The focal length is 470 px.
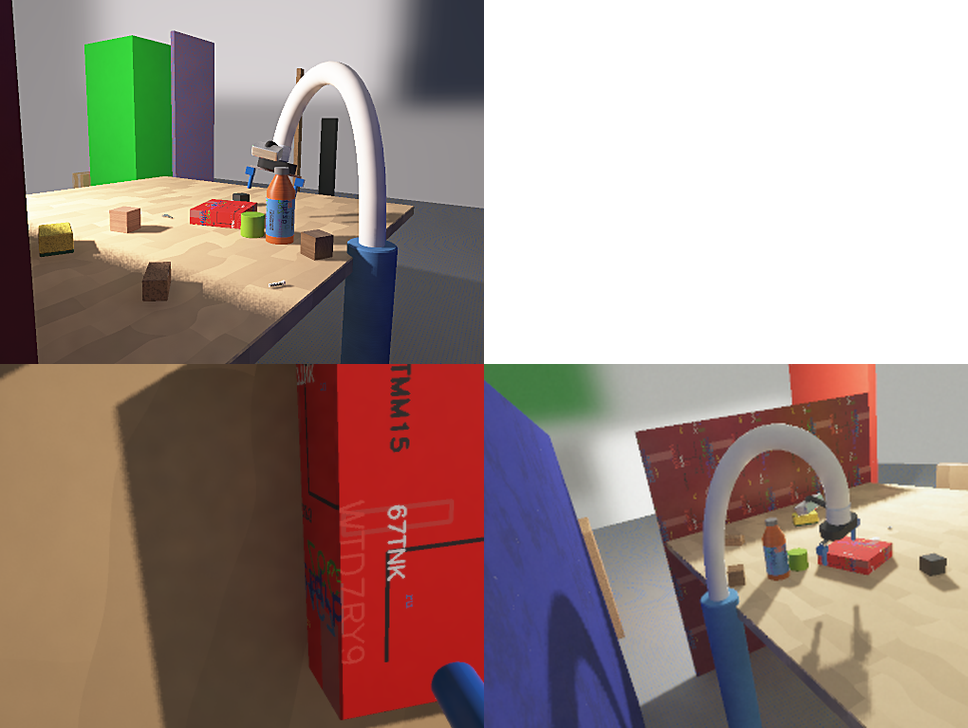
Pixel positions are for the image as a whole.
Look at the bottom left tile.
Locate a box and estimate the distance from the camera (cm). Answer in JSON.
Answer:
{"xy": [454, 482], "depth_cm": 14.3}

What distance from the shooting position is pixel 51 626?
6.79 inches

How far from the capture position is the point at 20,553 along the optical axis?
6.44 inches

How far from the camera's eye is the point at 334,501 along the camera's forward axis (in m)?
0.140

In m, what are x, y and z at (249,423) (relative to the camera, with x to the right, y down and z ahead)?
(0.003, -0.043, 0.165)

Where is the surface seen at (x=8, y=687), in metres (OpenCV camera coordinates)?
(-0.086, 0.052, 0.176)

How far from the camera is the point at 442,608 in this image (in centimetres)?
15.5

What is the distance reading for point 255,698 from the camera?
0.196 m

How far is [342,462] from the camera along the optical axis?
13.5cm

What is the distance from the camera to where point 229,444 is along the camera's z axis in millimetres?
165

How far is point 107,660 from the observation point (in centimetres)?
18.0
